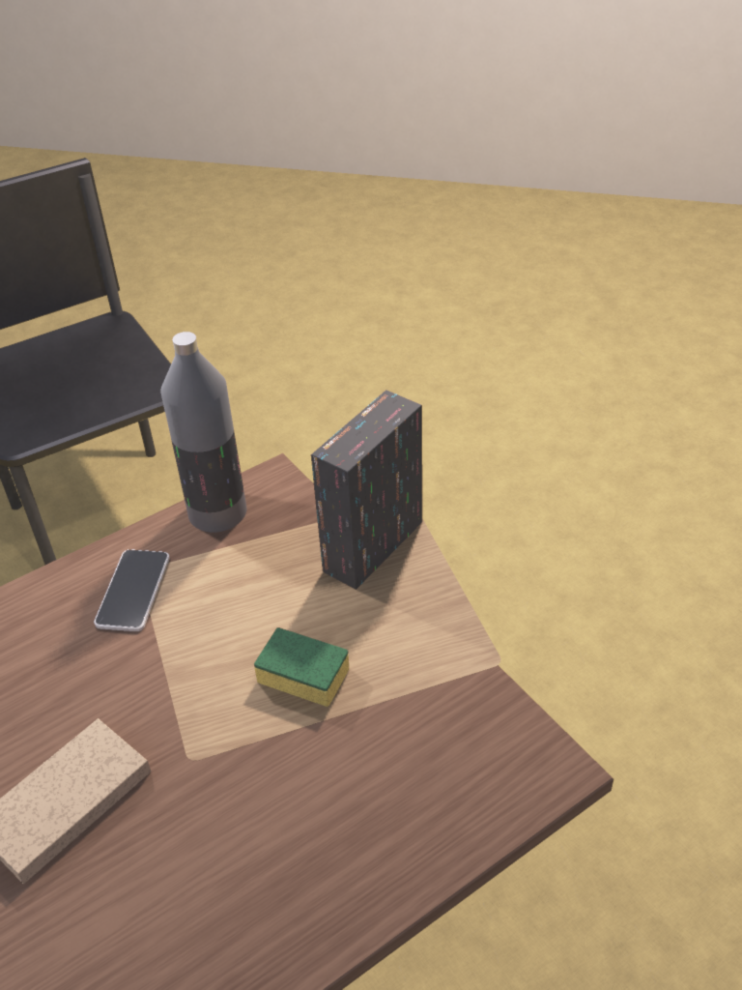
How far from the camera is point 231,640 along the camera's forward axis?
1.365m

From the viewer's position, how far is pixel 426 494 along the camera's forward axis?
2.693m

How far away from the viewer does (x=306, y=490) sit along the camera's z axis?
1573 millimetres

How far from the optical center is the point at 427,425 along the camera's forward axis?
2898 mm

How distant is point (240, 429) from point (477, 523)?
755mm

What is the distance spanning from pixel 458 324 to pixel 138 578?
2.024m

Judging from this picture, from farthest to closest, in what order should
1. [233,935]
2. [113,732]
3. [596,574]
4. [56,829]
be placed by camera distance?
1. [596,574]
2. [113,732]
3. [56,829]
4. [233,935]

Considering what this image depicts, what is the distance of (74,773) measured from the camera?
1.198 metres

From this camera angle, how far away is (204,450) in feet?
4.617

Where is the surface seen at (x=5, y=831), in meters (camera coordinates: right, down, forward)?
(-0.407, 0.374, 1.147)

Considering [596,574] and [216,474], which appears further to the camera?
[596,574]

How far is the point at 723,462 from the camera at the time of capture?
8.994ft

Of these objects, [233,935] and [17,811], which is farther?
[17,811]

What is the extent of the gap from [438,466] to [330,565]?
138.0 centimetres

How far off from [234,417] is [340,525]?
1666mm

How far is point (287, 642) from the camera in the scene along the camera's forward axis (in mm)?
1310

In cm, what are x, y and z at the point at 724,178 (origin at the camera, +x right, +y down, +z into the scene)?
(126.8, -113.6, 370.4)
